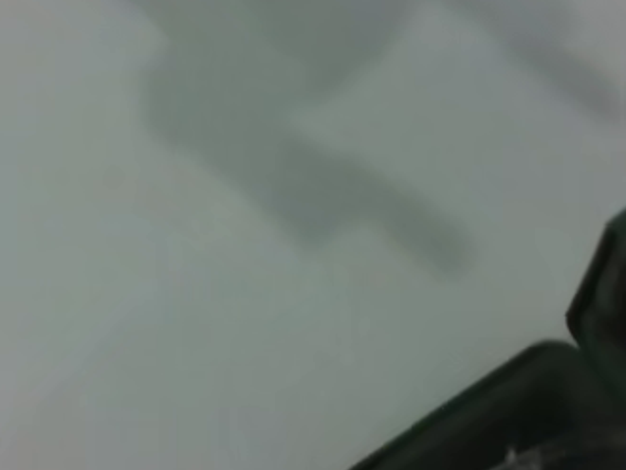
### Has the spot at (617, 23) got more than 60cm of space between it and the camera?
no

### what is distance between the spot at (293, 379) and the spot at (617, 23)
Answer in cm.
Estimated: 13.8cm.

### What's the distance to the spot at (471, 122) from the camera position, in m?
About 0.283m.

